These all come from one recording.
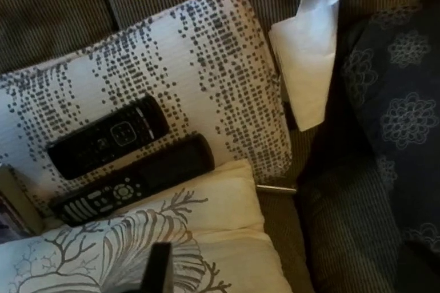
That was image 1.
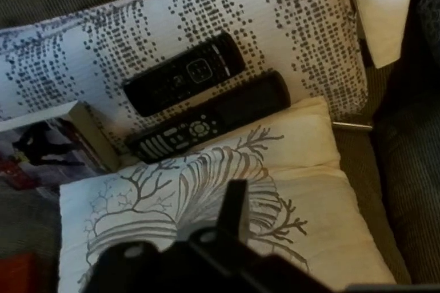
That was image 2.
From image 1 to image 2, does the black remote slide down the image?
no

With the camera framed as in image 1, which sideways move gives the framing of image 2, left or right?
left

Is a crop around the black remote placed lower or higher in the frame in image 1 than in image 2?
lower

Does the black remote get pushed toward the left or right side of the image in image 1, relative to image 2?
left

